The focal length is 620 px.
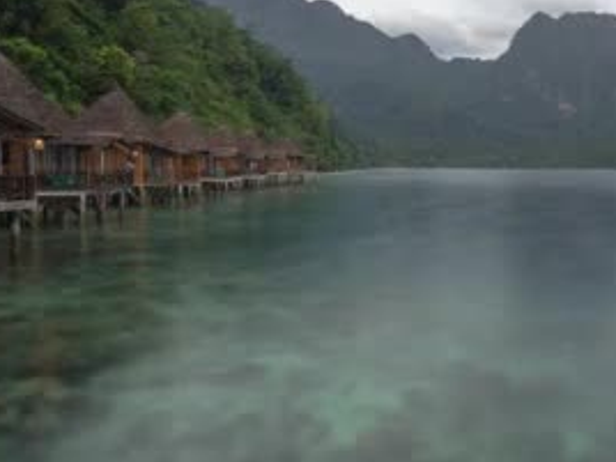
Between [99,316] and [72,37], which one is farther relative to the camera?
[72,37]

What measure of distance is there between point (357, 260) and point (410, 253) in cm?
250

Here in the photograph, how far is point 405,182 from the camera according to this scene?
245ft

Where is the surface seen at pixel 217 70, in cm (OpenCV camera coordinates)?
(-1008, -1941, 7841)

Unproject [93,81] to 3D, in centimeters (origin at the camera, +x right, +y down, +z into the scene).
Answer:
(-1260, -928, 4196)

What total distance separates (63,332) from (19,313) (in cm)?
174

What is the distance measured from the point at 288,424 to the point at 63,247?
54.5ft

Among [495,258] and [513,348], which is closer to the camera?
[513,348]

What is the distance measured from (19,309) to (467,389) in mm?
9186

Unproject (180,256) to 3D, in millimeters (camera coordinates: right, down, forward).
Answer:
(-3640, 737, 20565)

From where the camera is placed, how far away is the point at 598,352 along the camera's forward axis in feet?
32.8

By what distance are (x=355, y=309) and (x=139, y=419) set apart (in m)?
6.32

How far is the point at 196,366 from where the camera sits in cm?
1012

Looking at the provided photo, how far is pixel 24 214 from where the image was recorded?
99.8 ft

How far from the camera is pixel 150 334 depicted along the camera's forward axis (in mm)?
11912

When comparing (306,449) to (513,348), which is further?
(513,348)

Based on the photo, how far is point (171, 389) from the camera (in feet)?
29.9

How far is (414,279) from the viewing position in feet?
56.2

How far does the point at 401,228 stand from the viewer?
28.9 meters

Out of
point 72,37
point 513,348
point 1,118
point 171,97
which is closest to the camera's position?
point 513,348

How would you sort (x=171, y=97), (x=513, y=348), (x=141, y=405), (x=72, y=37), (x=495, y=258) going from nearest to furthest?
(x=141, y=405) < (x=513, y=348) < (x=495, y=258) < (x=72, y=37) < (x=171, y=97)

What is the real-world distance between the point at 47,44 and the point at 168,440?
3943 centimetres

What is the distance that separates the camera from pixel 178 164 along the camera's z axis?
143ft
